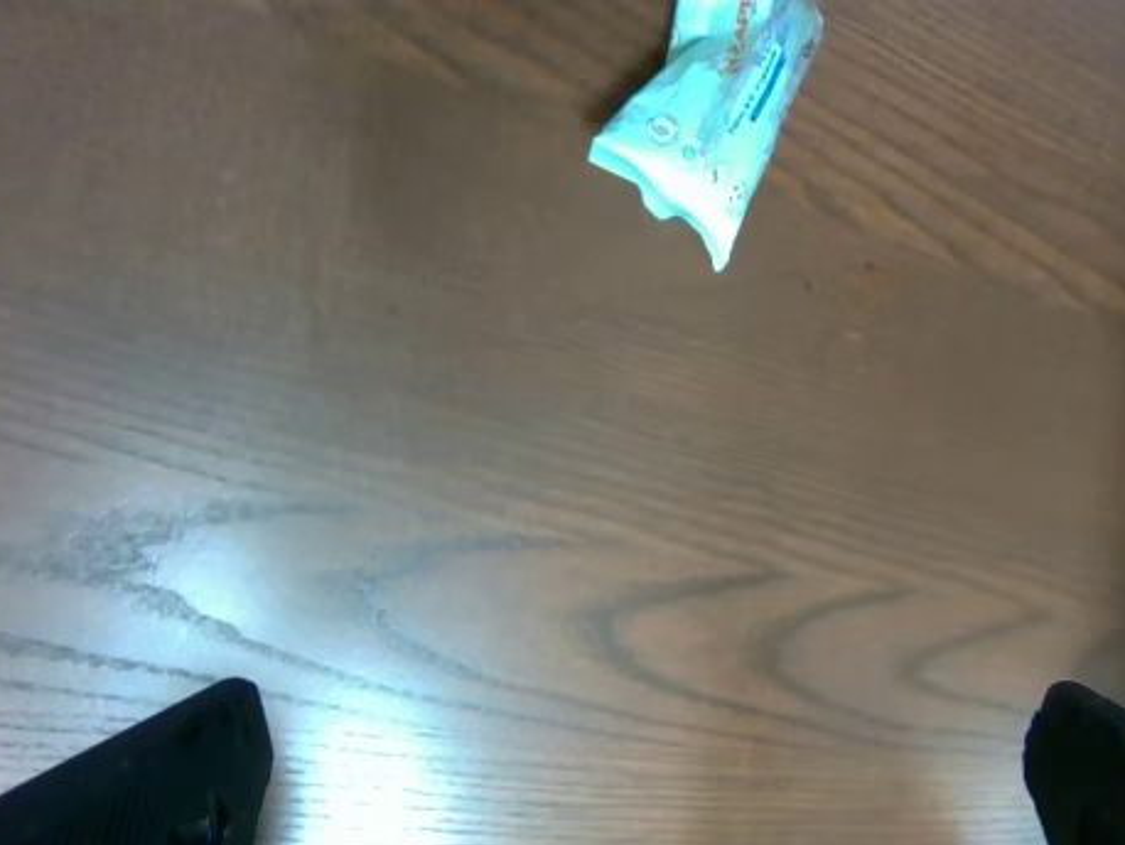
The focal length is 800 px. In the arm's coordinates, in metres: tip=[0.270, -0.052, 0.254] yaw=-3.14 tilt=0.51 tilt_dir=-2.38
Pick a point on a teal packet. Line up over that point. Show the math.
Teal packet: at (684, 143)
Spot straight below the gripper: (403, 456)
Gap right in the image ≈ 0.112 m
Gap up in the image ≈ 0.133 m
Image right, in the arm's axes = (cos(yaw), sin(yaw)) = (cos(-3.14), sin(-3.14)) = (-1.000, -0.002)
Image up, in the arm's axes = (-sin(yaw), cos(yaw)) = (0.002, -1.000)
Move = gap right * image right + gap up * image up = 0.112 * (-1.000, -0.002) + 0.133 * (0.002, -1.000) = (-0.112, -0.133) m
Goal = tip + move = (0.270, -0.052) + (-0.112, -0.133) = (0.158, -0.185) m
Length of the move = sqrt((-0.112)^2 + (-0.133)^2) = 0.174 m
Lined up before moving (within 0.02 m)? 0.174 >= 0.02, so no
